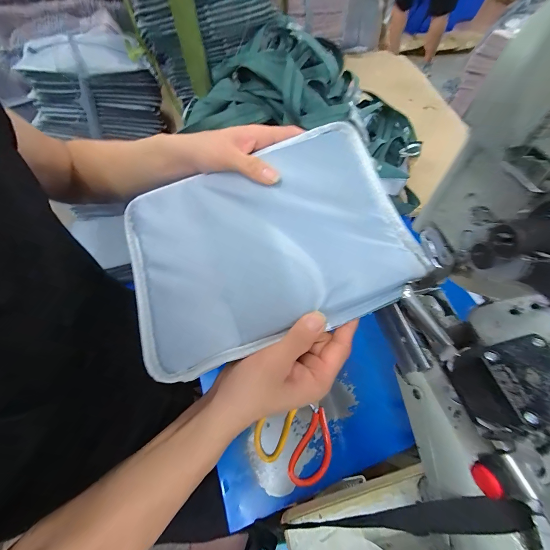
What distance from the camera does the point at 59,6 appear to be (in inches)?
32.65

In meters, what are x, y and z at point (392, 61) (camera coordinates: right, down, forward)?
(0.466, -0.851, 1.024)

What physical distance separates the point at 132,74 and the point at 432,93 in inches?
37.50

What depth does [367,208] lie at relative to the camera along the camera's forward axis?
288 mm

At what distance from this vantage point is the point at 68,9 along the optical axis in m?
0.833

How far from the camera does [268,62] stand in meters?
0.527

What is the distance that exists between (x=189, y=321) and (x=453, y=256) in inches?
8.88

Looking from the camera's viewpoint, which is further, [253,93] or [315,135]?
[253,93]

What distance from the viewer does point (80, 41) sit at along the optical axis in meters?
0.639

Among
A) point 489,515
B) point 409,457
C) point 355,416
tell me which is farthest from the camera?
point 355,416

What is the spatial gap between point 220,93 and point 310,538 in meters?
0.754

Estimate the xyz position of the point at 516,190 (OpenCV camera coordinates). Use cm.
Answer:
(10.6, -3.7, 11.3)

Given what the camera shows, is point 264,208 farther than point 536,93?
Yes

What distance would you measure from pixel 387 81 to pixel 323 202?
1008 mm

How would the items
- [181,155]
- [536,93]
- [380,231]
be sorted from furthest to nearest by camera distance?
[181,155]
[380,231]
[536,93]

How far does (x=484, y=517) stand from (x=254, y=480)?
28.6 centimetres

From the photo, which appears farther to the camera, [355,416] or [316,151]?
[355,416]

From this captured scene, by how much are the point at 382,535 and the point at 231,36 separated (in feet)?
2.931

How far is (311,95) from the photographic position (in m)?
0.544

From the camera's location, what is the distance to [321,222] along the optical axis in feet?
0.920

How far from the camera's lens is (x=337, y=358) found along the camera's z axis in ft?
0.776

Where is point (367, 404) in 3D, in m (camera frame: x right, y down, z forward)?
(0.164, 0.230, 0.455)

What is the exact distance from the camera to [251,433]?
40.4cm
